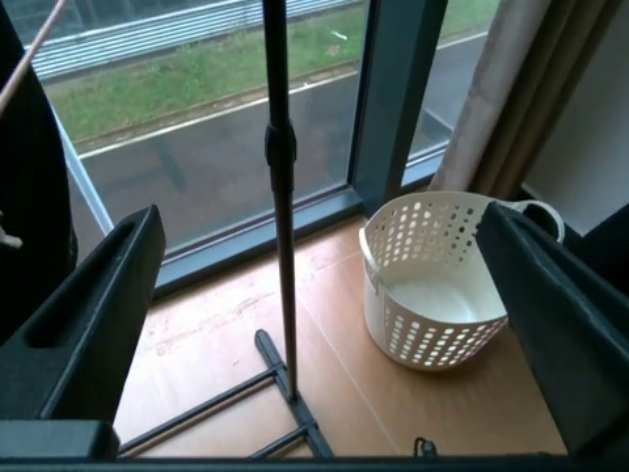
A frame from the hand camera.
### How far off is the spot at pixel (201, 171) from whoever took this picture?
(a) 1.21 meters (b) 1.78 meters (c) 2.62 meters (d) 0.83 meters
a

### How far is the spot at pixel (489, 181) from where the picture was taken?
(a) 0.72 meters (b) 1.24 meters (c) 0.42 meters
b

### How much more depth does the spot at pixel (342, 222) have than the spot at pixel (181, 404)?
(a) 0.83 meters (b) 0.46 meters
b

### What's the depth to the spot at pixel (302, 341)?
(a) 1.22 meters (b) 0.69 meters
a

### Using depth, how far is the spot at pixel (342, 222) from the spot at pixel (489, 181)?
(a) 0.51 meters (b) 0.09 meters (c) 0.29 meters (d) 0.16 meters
a

